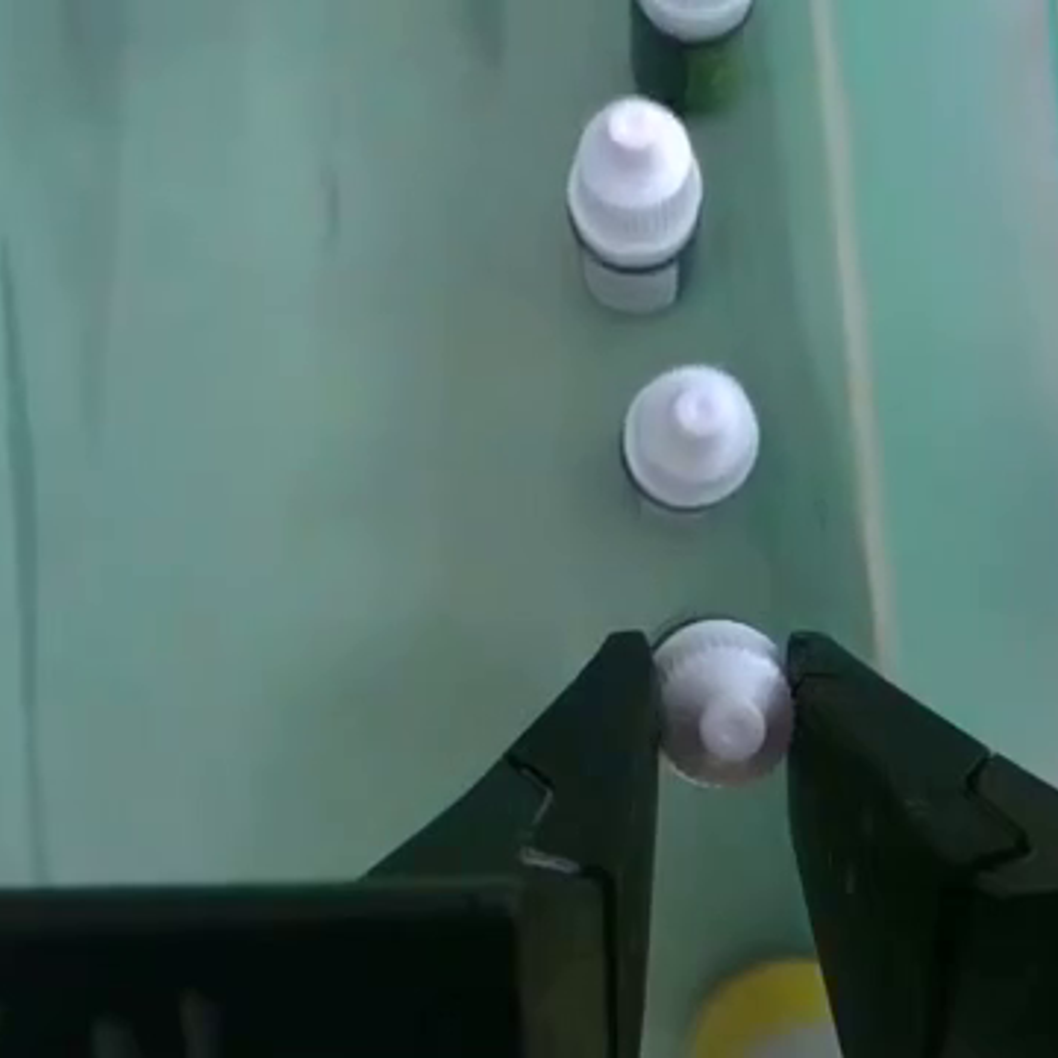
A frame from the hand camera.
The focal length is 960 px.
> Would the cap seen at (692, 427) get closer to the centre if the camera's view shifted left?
No
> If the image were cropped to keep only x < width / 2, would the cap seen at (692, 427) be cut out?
Yes
